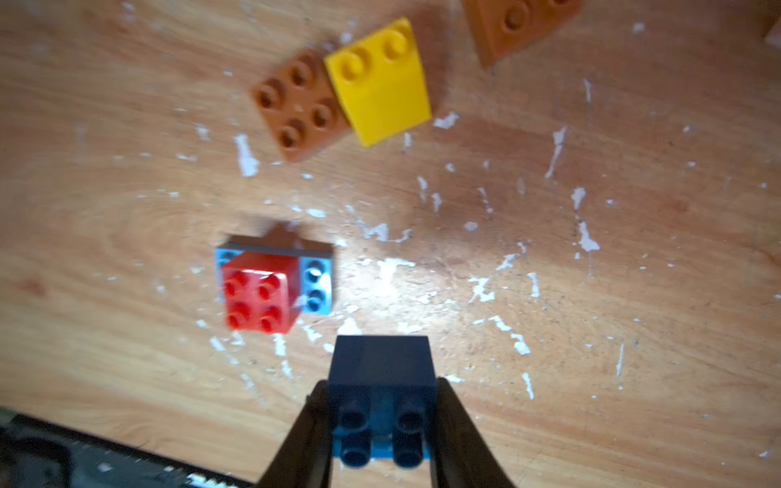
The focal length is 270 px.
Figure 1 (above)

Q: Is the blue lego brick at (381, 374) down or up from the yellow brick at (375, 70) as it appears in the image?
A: down
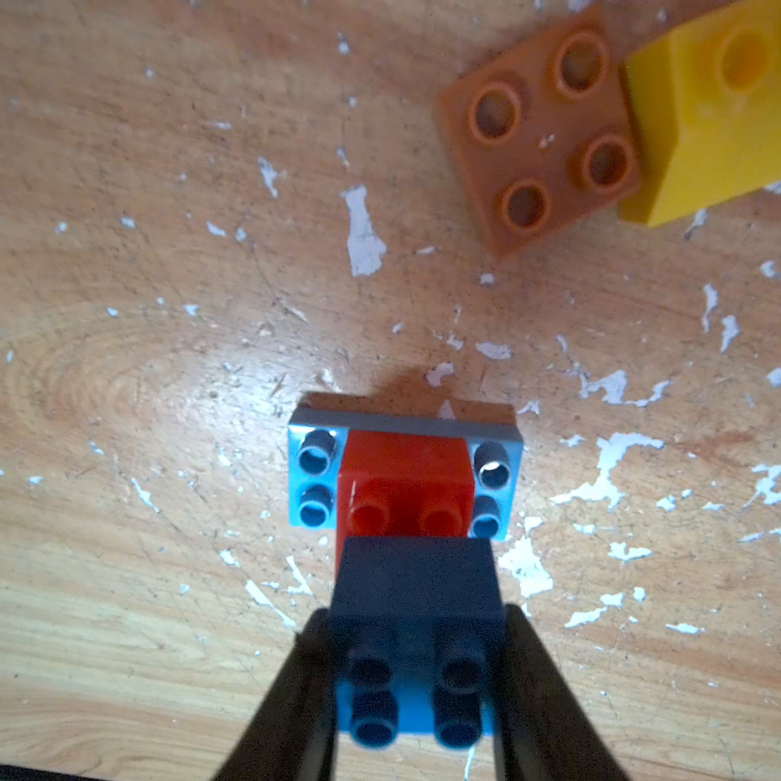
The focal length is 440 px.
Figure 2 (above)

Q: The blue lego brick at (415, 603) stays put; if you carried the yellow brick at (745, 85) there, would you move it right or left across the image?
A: left
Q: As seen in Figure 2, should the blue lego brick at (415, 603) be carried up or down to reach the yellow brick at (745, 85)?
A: up
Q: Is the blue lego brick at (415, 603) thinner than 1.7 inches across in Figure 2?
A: yep
